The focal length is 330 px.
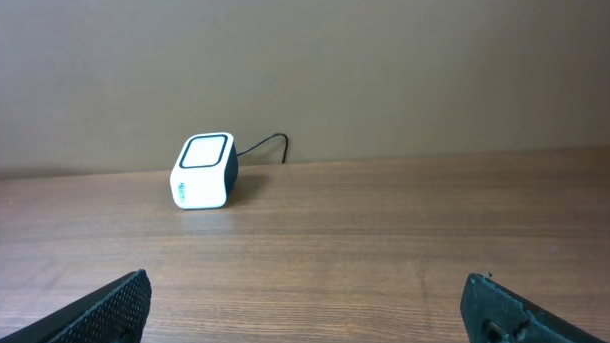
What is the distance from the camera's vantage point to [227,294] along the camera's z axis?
0.348 meters

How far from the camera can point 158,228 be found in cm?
48.0

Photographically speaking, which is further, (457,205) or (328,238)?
(457,205)

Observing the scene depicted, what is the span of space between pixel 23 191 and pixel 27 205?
92 mm

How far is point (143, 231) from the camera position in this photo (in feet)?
1.563

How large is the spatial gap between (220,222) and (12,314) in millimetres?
246

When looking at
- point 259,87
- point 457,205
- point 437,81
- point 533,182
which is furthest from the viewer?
point 259,87

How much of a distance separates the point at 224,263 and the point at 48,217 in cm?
37.7

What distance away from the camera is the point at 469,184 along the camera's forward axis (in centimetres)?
49.0

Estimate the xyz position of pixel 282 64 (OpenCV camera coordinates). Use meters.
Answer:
(-0.039, -0.186, 0.563)

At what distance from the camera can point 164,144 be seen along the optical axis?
0.665m

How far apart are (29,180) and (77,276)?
0.471 meters

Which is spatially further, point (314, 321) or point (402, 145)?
point (402, 145)

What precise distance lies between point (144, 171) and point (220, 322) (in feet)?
1.601

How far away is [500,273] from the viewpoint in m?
0.330

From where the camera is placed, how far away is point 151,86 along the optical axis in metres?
0.610

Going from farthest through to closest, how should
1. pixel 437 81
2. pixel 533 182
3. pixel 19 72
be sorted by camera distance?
pixel 19 72
pixel 437 81
pixel 533 182

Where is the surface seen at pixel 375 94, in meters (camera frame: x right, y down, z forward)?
(0.123, -0.135, 0.566)

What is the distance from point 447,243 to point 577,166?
304 millimetres

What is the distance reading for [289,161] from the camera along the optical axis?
25.47 inches

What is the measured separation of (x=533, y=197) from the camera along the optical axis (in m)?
0.442

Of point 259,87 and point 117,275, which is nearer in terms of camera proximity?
point 117,275

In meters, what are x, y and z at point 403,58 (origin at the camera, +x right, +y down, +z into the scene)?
(0.163, -0.187, 0.533)
